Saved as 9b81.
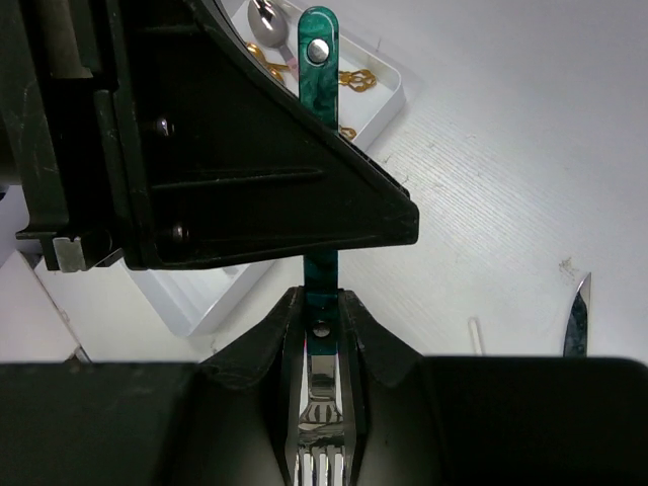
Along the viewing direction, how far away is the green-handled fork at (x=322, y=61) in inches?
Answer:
4.6 inches
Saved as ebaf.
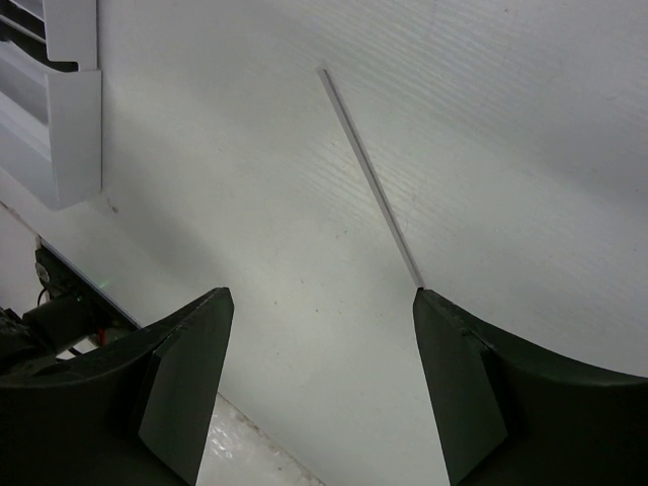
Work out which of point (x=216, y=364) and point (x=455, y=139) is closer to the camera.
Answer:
point (x=216, y=364)
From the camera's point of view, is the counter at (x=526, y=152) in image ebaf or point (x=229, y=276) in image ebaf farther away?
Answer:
point (x=229, y=276) in image ebaf
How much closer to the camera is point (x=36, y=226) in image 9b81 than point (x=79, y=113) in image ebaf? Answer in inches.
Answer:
8.7 inches
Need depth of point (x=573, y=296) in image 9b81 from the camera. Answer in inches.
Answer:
13.2 inches
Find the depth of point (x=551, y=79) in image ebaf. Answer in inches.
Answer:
6.7 inches
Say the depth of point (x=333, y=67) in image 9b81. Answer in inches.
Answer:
4.6 inches
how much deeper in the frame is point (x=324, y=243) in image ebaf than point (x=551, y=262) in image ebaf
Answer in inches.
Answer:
2.8 inches
